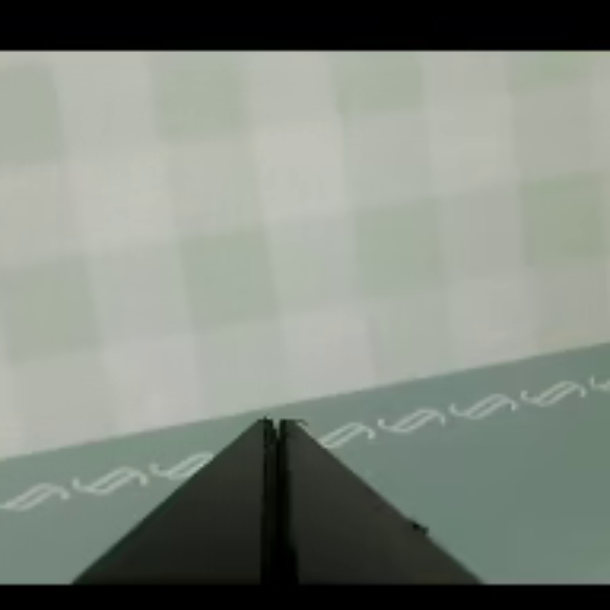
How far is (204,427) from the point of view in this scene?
342 millimetres

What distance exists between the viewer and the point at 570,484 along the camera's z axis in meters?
0.374

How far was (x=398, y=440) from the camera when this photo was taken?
1.173 ft

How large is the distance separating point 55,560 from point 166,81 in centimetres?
21.7

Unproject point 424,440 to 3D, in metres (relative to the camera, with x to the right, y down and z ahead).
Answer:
(0.056, 0.064, 0.360)

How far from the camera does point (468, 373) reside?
36.2 centimetres

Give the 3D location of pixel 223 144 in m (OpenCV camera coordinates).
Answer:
(-0.035, -0.070, 0.335)

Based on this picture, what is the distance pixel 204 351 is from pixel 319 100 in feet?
0.401

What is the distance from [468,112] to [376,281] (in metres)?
0.087

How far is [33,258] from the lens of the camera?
325 mm

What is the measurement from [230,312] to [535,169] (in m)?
0.156

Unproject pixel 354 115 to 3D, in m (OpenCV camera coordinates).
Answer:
(0.022, -0.084, 0.343)

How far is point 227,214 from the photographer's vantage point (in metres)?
0.337

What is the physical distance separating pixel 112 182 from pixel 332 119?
10.0 centimetres

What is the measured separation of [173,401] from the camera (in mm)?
339

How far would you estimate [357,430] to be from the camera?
13.94 inches

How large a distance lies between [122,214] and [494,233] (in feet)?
0.555

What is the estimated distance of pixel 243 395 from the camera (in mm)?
344
